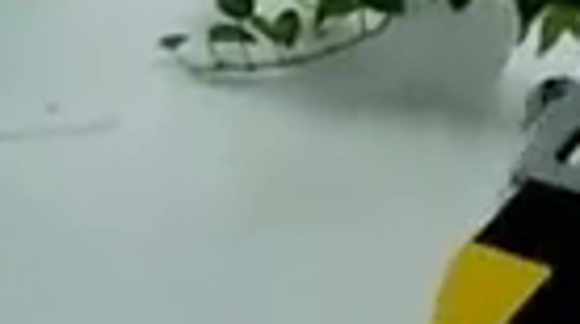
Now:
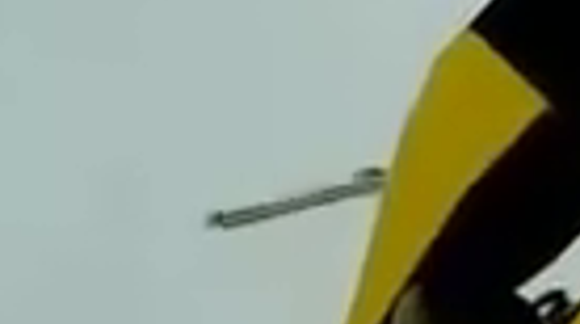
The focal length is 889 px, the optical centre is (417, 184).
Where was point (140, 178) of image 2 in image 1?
out of view
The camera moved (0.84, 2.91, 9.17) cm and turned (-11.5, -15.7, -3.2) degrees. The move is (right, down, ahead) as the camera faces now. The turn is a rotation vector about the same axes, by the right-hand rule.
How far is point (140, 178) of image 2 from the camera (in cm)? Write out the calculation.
Same point in image 1: out of view, so can't triangulate
Depth ≈ 22.0 cm
